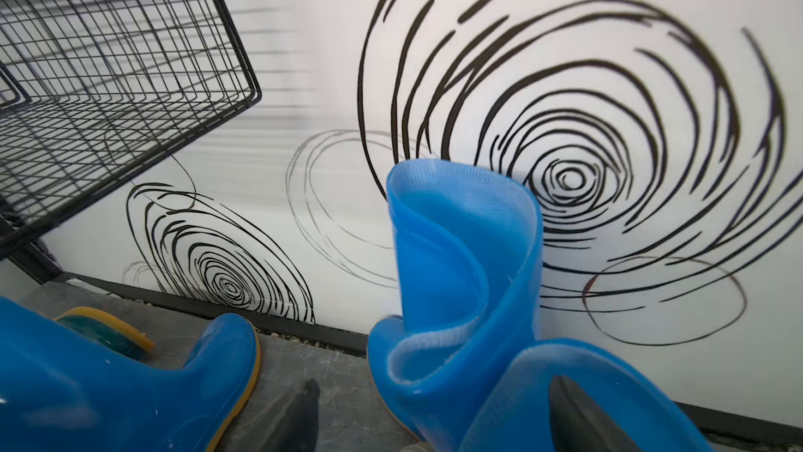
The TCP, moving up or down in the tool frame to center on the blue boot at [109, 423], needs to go 0.17m down.
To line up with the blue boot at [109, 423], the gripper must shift left.
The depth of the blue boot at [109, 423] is 0.26m.
